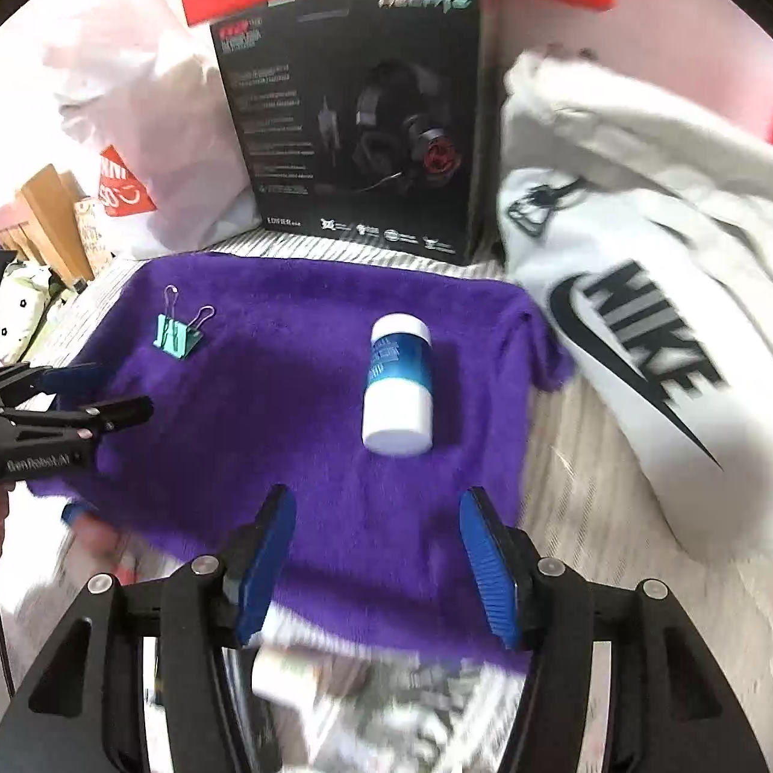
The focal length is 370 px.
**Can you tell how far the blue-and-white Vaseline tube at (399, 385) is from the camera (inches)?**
Depth: 7.5 inches.

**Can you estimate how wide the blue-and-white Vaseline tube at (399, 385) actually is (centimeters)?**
Somewhere near 3.6 centimeters.

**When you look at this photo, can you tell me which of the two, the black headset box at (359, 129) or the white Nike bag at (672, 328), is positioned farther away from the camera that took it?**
The black headset box is further.

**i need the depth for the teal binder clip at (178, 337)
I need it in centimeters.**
Its depth is about 25.4 centimeters.

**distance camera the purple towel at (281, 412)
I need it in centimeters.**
That's 22.7 centimeters.

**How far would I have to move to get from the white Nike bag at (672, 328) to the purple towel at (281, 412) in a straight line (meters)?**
About 0.229 meters, straight-line.

